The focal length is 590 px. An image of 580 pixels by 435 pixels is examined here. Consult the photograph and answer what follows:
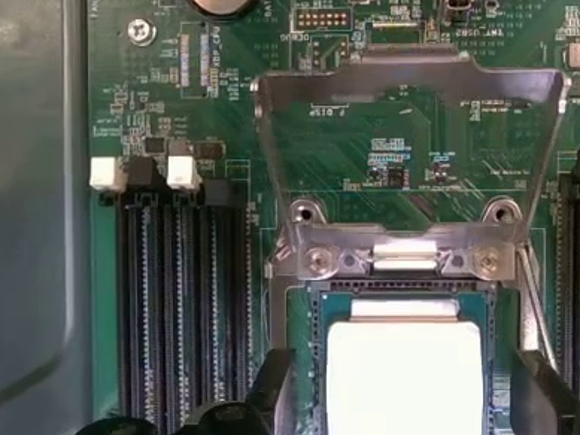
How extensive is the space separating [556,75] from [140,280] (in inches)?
5.14

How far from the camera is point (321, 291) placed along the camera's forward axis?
0.165 m

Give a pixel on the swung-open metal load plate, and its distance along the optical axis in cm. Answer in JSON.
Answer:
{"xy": [407, 115], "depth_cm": 16.2}

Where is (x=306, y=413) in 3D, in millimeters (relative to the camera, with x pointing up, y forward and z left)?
(-56, 172, -5)

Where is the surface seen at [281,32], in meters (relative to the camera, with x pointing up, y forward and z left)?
(0.053, 0.165, 0.002)

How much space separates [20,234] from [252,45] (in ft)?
0.256

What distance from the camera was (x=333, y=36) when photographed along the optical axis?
16.3 centimetres

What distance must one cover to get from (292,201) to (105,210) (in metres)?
0.054

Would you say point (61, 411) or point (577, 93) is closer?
point (577, 93)

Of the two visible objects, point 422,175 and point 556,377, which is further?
point 422,175

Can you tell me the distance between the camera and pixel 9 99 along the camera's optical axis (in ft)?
0.481

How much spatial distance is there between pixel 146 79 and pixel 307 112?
48 mm

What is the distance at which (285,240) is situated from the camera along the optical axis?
0.550 ft

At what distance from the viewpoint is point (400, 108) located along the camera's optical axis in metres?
0.162

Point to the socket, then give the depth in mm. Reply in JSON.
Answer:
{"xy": [400, 294], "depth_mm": 160}

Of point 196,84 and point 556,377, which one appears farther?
point 196,84

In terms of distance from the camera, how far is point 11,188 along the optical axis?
0.149m

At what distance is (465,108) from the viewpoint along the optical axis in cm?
15.9

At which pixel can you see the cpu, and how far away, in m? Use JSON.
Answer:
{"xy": [407, 389], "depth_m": 0.160}

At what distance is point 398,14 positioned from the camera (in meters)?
0.159
